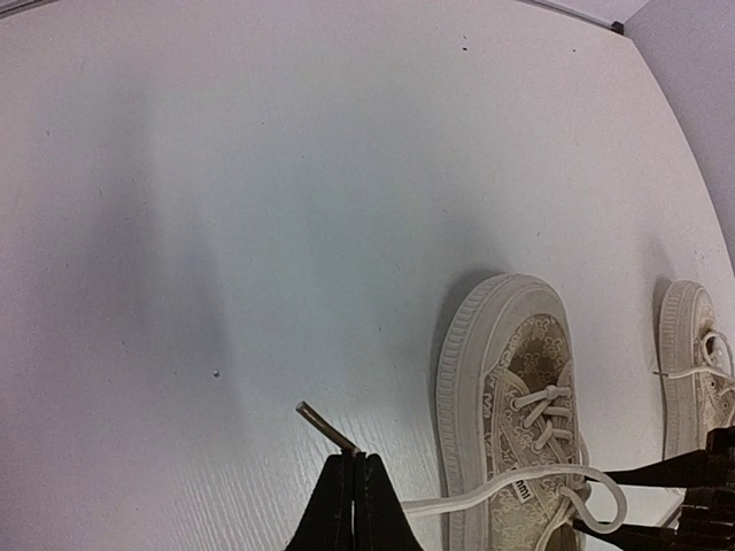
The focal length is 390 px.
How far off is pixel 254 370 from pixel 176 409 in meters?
0.06

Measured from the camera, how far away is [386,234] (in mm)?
276

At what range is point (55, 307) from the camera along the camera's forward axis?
19.9 centimetres

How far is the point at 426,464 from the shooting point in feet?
0.80

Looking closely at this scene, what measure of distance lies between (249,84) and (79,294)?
198 mm

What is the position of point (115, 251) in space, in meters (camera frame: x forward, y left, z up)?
(0.220, 0.156, 0.011)

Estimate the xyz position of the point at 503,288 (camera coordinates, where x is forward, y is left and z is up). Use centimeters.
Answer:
(24.3, -9.5, -1.3)

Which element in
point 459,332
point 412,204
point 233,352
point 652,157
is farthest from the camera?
point 652,157

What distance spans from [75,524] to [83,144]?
0.860 ft

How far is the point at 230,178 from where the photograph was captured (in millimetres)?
254

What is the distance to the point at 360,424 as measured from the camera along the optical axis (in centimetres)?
23.8

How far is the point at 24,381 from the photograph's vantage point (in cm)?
18.1

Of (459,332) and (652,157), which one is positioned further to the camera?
(652,157)

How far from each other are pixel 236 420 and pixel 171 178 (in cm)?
16.4

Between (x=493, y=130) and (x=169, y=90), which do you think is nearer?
(x=169, y=90)

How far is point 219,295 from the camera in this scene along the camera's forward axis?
23.3cm

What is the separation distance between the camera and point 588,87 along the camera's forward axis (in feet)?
1.37
